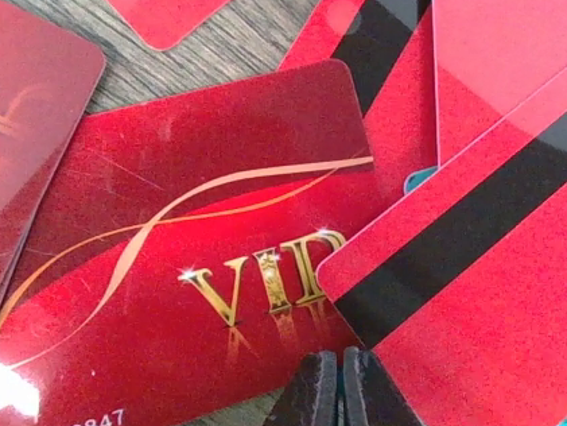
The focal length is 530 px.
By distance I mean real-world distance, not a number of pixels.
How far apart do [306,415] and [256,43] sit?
0.202 feet

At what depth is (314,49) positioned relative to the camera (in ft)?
0.309

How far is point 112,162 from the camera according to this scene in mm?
89

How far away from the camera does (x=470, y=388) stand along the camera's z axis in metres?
0.098

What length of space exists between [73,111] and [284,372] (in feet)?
0.185

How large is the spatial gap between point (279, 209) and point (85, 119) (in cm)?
3.5

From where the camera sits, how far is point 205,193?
3.59 inches

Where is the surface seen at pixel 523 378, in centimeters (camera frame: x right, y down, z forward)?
(4.7, 3.2, 9.9)

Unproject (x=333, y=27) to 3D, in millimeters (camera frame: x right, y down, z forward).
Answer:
(9, -34, 94)

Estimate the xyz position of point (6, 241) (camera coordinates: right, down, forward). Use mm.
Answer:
(-43, 4, 86)

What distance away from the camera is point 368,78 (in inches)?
3.75

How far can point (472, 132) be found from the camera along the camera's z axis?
9.6 centimetres

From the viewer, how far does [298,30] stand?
3.72 inches

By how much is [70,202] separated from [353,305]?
5.0 cm

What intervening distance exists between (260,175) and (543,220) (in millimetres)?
55

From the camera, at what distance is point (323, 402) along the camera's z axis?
2.88 inches

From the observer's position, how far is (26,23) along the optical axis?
0.084 meters

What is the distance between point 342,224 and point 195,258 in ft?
0.086
